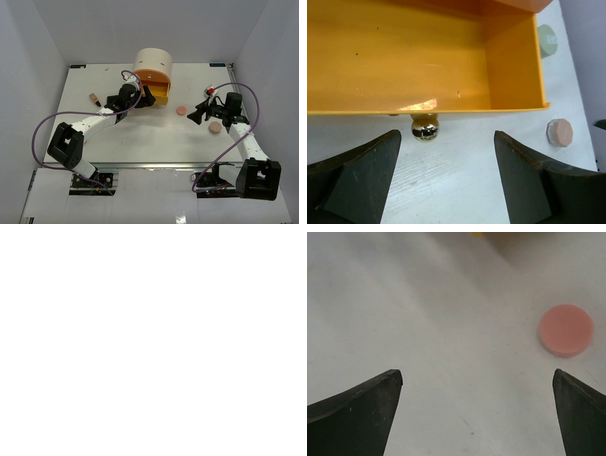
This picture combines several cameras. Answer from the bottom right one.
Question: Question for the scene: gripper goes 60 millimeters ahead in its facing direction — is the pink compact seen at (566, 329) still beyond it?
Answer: yes

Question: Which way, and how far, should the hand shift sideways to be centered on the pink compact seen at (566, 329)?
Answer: right by 87 millimeters

